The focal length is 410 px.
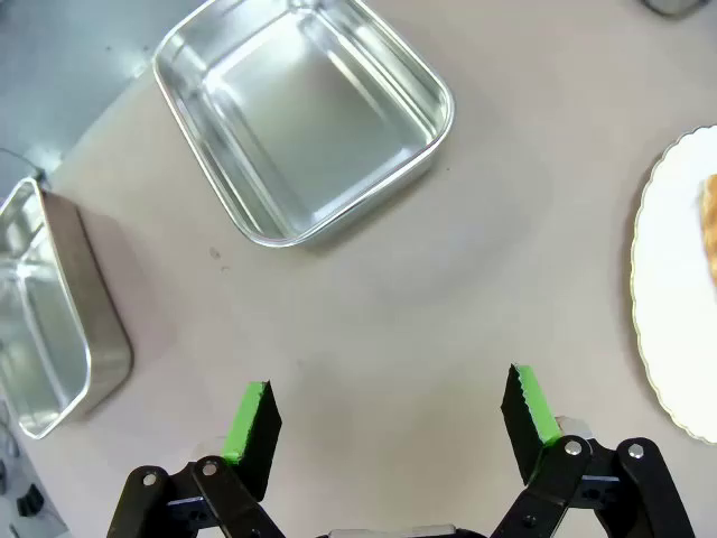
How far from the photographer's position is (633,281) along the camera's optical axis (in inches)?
7.86

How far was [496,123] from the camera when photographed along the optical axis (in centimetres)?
23.5

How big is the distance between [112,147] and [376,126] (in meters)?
0.223

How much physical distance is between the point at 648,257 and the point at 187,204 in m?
0.303

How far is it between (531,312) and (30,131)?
7.381 feet

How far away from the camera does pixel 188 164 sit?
0.271m

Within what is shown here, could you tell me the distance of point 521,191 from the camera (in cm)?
23.0

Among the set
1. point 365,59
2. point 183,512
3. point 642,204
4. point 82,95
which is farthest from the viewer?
point 82,95

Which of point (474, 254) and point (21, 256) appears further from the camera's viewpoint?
point (21, 256)

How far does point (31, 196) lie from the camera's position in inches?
9.96

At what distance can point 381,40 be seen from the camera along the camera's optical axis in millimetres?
221

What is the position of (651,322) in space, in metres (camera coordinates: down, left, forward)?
(0.028, -0.173, 0.195)

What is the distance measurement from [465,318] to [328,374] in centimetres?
8.9

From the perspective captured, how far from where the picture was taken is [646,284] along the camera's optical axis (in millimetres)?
197

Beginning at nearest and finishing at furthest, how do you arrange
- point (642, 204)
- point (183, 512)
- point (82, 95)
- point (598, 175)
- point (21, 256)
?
point (183, 512) < point (642, 204) < point (598, 175) < point (21, 256) < point (82, 95)

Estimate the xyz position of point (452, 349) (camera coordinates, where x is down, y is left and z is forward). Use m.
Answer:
(0.043, -0.055, 0.230)

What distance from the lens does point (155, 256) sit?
27.1cm

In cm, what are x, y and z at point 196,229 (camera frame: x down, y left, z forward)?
(-3.2, 11.2, 26.6)

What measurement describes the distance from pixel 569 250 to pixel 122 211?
12.53 inches

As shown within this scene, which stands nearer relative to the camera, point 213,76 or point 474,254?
point 474,254

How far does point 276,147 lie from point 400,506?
24.3 cm

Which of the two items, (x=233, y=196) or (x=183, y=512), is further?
(x=233, y=196)

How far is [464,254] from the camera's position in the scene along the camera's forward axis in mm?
233
